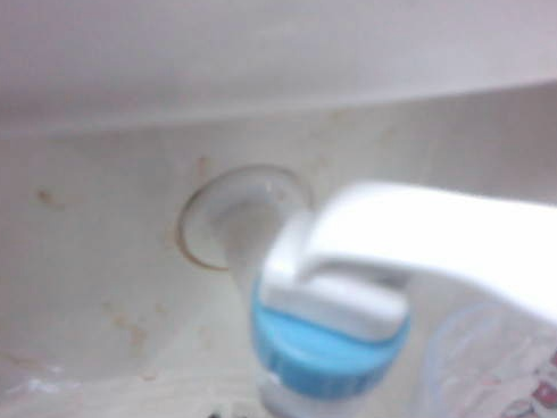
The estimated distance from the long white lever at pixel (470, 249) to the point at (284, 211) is 0.07 meters.
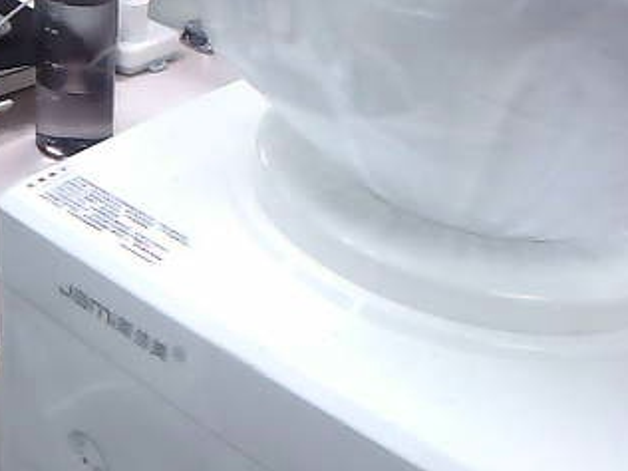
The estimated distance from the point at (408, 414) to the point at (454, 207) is 0.08 meters.
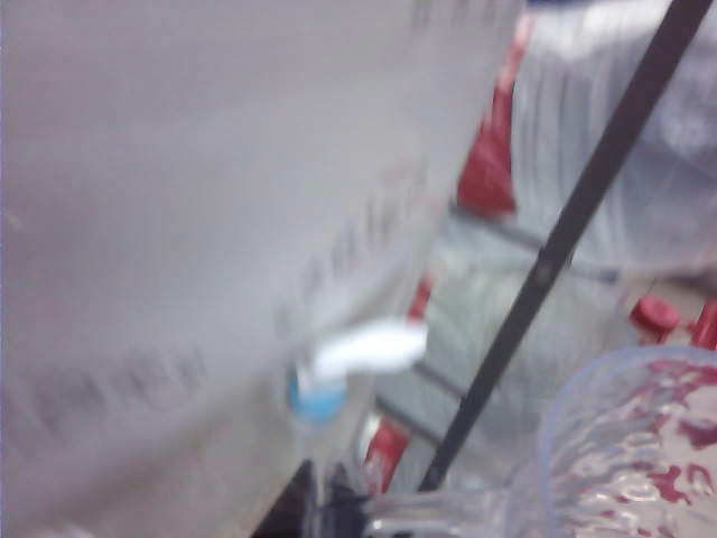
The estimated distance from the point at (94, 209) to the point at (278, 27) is 0.05 meters.
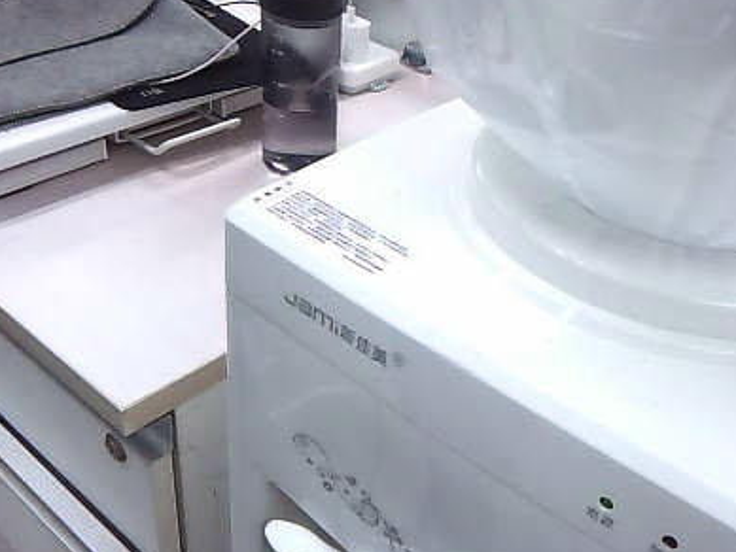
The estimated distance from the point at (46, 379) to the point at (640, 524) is 0.51 meters.
